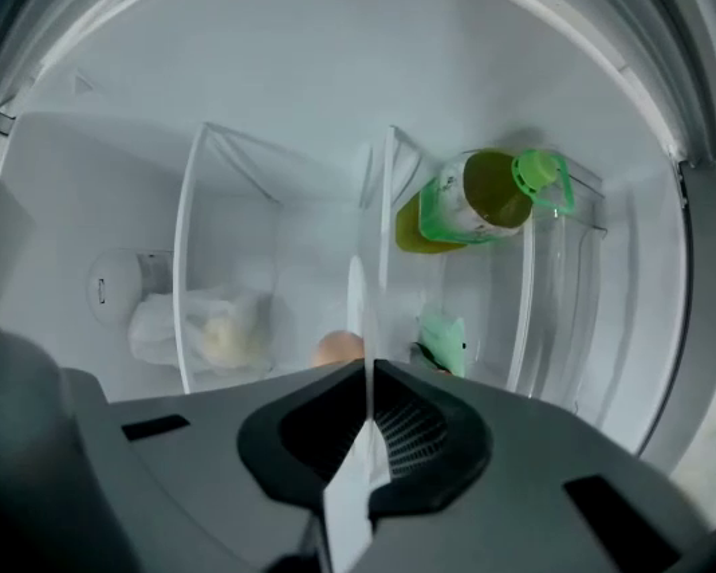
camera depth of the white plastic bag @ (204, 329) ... 29.0 centimeters
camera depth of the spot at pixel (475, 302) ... 45.3 centimeters
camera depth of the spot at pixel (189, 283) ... 40.4 centimeters
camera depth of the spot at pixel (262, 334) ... 41.6 centimeters
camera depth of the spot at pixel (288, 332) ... 46.6 centimeters
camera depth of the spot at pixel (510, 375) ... 20.3 centimeters
